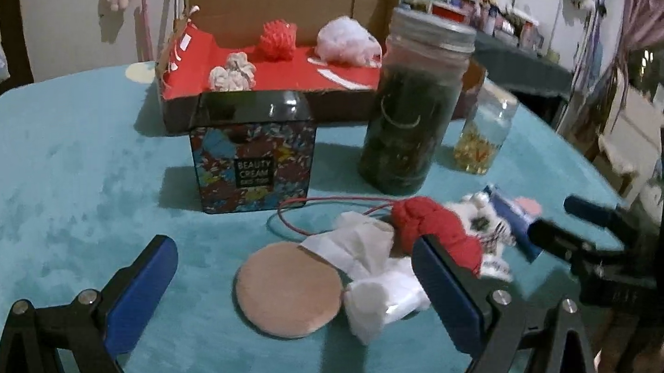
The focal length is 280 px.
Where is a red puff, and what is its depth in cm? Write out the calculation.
Location: (278, 41)
Endpoints: (260, 35), (296, 47)
Size in pixels = √((296 − 260)² + (47 − 35)²) = 38 px
True size ≈ 5.2 cm
Depth = focal length × true size ÷ size in pixels = 280 × 5.2 ÷ 38 = 38.3 cm
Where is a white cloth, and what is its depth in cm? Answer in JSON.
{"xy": [367, 251], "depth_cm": 13.7}
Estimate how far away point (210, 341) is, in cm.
10.6
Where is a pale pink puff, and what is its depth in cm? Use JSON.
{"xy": [349, 43], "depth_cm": 37.7}
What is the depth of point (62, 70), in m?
1.065
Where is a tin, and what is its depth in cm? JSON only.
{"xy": [254, 154], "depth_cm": 14.9}
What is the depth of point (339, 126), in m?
0.264
